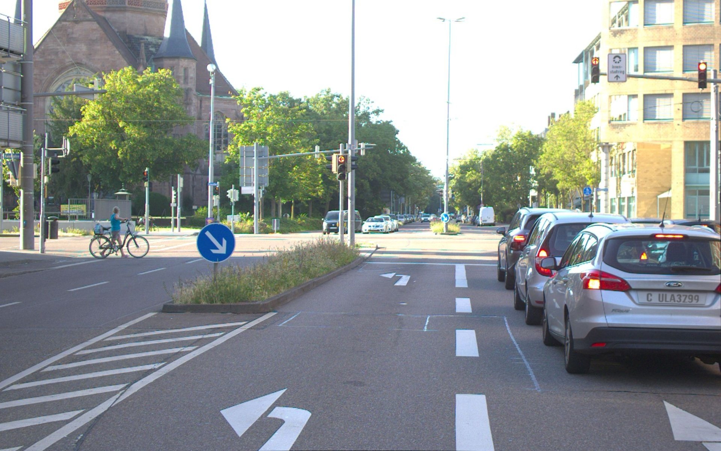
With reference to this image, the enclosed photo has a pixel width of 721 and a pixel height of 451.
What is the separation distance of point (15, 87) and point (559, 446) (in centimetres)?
3981

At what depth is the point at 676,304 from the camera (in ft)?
37.9

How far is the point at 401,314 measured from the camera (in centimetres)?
1967

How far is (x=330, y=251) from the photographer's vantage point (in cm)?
3089

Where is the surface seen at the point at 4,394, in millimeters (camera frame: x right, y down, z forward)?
(-2967, 1450, 10805)

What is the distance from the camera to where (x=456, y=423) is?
970 cm

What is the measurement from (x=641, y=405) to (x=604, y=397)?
49 cm

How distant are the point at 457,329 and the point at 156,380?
6.48 m

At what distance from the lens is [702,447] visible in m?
8.96

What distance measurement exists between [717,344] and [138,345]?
6.59 meters

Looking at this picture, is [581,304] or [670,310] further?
[581,304]

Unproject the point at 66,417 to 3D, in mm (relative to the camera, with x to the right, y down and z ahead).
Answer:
(-2185, 1464, 9643)

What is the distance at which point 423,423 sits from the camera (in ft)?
31.2

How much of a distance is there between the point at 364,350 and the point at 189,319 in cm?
433

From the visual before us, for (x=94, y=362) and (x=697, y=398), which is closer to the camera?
(x=697, y=398)

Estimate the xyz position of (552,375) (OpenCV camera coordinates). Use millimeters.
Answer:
(1954, 1534, 12901)

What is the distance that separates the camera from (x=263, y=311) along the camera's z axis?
19.1 meters

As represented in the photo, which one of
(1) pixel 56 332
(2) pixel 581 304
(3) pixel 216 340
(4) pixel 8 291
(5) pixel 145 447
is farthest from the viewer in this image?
(4) pixel 8 291

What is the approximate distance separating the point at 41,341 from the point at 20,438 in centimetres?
669

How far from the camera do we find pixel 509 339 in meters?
16.2

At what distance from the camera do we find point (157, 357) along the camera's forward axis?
13.4 metres

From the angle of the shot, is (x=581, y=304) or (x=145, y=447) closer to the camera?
(x=145, y=447)

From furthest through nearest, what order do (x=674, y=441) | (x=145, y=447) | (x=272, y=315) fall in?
(x=272, y=315), (x=674, y=441), (x=145, y=447)
